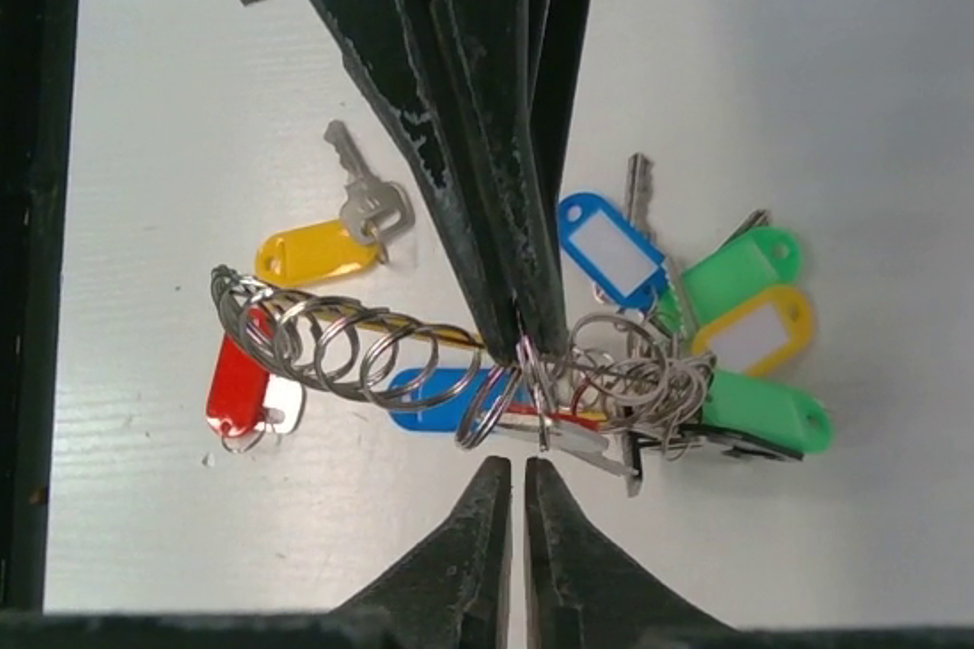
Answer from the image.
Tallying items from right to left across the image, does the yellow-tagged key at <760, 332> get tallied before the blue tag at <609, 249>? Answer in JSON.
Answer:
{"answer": "yes"}
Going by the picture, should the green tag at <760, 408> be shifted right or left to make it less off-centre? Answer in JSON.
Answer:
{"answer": "left"}
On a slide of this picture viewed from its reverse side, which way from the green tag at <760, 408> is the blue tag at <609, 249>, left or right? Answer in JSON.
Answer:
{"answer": "right"}
